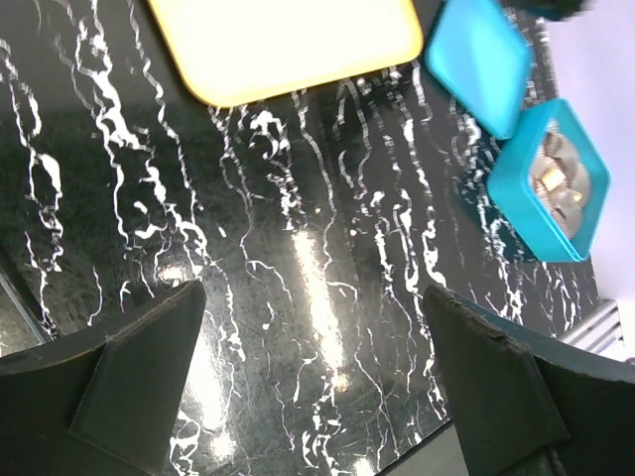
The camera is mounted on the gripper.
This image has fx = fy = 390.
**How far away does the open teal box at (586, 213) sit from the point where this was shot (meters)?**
0.616 m.

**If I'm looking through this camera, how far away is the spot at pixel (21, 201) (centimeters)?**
26.9 cm.

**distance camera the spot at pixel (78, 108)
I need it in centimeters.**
29.1 cm.

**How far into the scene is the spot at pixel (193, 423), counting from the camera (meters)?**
0.319 m.

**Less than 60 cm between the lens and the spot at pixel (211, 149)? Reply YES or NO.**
YES.

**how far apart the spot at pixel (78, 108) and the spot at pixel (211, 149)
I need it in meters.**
0.103 m.

